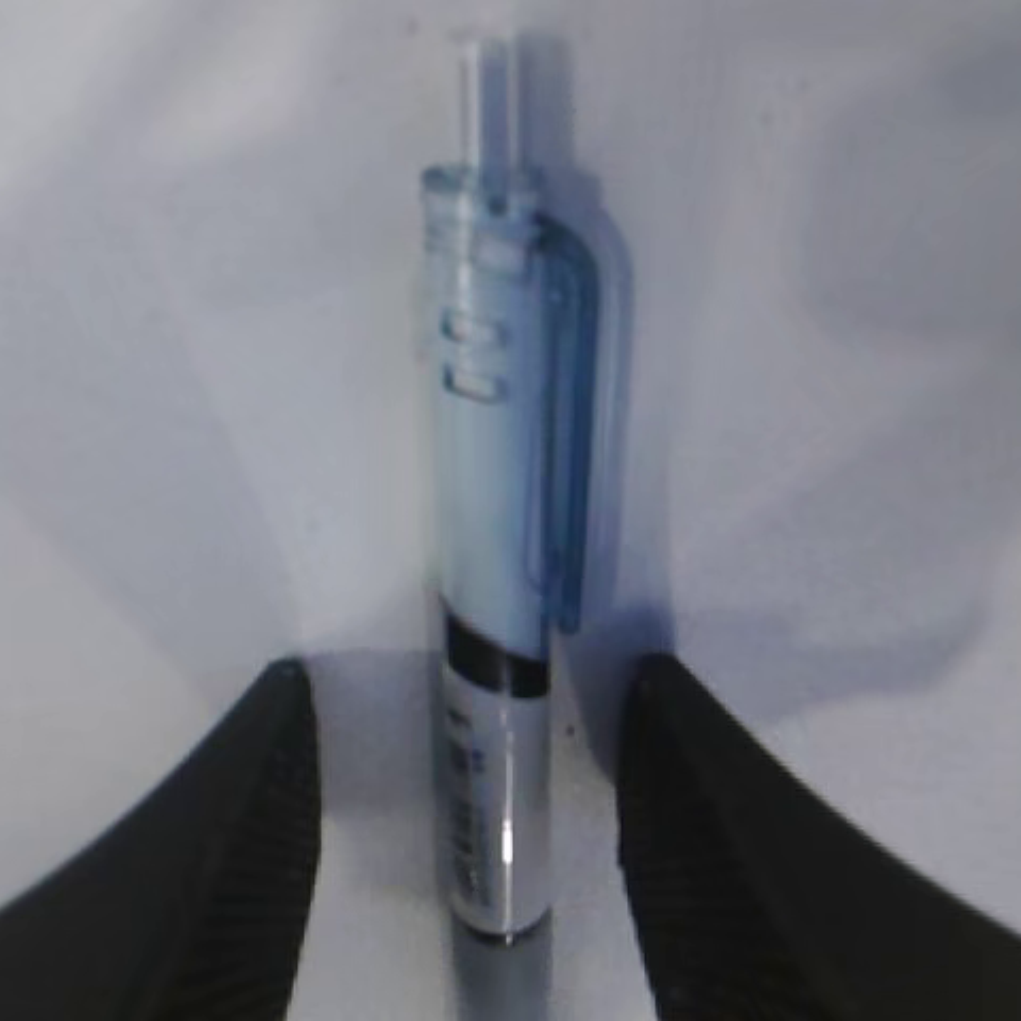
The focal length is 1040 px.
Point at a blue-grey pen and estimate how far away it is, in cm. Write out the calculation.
Position in the image: (511, 292)
Endpoints: (437, 491), (586, 491)
Size in pixels = 586 - 437 = 149 px
Real size ≈ 1.5 cm
Depth = focal length * real size / size in pixels = 1040 * 1.5 / 149 = 10.5 cm
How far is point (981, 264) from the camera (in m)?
0.098
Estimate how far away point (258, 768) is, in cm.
9.2
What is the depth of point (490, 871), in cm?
11.9
